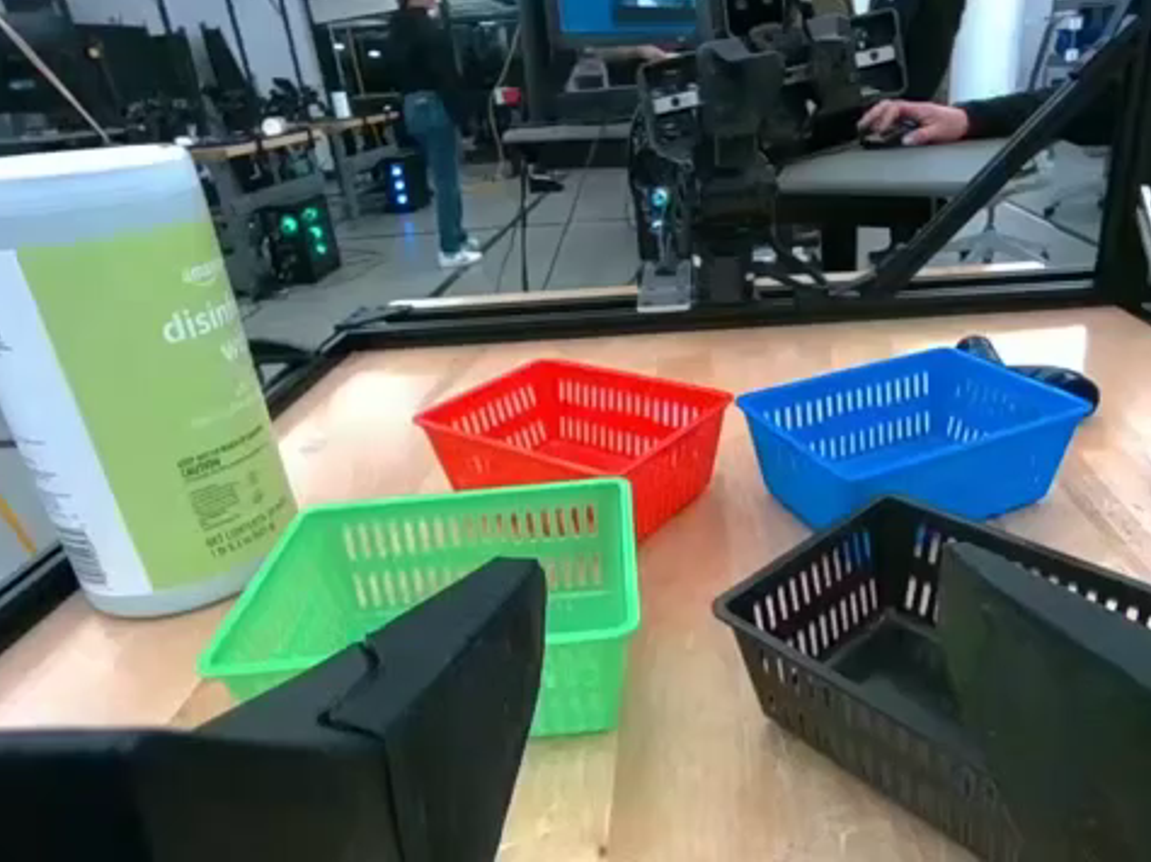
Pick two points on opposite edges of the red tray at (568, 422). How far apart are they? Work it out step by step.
Physical span ≈ 17.1 cm
Opposite edges: (441, 404), (711, 471)
Span in the image = sqrt((711 - 441)^2 + (471 - 404)^2) = 278 px
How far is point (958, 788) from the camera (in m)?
0.24
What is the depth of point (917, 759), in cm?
24.6
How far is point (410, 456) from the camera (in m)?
0.56
